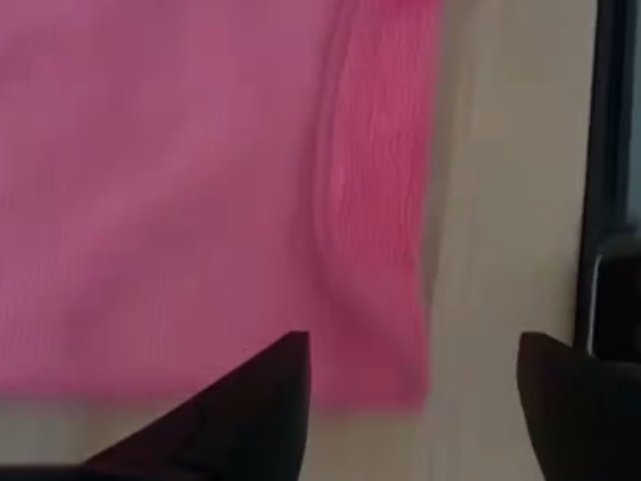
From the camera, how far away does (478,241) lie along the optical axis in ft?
0.628

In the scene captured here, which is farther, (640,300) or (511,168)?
(511,168)

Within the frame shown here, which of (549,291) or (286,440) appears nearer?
(286,440)

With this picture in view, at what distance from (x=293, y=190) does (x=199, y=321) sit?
48 millimetres

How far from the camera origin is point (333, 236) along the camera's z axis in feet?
0.577

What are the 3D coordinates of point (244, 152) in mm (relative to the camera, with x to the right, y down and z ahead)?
(-22, -26, 172)

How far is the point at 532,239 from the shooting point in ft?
0.651

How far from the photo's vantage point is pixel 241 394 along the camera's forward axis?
0.075 metres

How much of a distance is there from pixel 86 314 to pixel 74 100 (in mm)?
58

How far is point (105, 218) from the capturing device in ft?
0.516

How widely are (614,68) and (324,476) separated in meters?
0.196

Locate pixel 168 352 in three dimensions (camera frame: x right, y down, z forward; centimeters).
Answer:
(-4.1, 3.0, 15.5)

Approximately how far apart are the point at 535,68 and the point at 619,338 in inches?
4.28

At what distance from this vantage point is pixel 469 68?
20.3cm

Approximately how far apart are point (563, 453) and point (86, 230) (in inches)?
5.04

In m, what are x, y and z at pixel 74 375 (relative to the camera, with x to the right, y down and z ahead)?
(-0.062, 0.035, 0.148)

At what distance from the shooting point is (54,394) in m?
0.146

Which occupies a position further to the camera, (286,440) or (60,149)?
(60,149)

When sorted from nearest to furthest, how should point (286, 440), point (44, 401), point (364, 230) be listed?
point (286, 440) → point (44, 401) → point (364, 230)

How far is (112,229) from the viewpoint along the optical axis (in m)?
0.157

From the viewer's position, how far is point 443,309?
0.182 m

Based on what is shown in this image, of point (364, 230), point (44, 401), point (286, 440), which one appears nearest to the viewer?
point (286, 440)

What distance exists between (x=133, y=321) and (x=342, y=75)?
0.330ft
